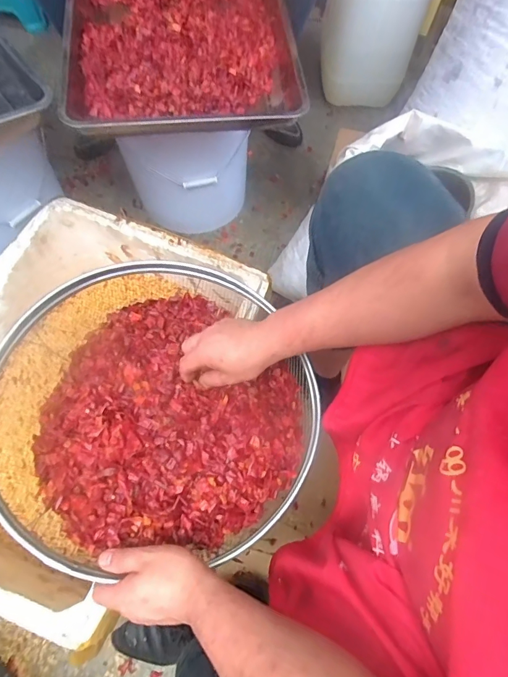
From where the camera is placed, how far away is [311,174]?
1217mm

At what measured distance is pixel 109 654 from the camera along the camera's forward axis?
68.5 cm

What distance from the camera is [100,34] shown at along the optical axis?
2.438 ft

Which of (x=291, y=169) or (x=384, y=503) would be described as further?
(x=291, y=169)

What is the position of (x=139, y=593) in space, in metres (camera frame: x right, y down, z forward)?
(-0.111, 0.250, 0.386)

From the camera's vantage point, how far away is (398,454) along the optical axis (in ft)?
1.315

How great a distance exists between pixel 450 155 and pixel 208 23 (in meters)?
0.569

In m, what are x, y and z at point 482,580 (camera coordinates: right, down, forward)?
(0.141, 0.149, 0.232)

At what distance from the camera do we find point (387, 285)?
1.292ft

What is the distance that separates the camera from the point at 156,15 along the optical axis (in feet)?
2.363

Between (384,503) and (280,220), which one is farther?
(280,220)

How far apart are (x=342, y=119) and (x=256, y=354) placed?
3.770 feet

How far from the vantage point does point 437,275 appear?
36.7 centimetres

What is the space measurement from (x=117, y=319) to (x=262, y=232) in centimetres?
62.0

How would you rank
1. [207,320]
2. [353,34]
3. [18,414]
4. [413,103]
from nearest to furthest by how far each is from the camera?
[207,320] → [18,414] → [413,103] → [353,34]

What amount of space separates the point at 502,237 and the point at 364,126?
1181mm

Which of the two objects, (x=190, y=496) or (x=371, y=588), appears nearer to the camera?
(x=371, y=588)

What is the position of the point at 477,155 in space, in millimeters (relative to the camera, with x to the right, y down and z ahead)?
(484, -392, 866)

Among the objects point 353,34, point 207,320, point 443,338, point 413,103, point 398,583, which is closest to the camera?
point 398,583

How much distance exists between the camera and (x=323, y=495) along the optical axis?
80.9 centimetres

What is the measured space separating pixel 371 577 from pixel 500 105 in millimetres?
1010

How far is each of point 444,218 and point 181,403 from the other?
15.23 inches

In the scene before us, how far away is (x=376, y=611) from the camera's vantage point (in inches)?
13.46
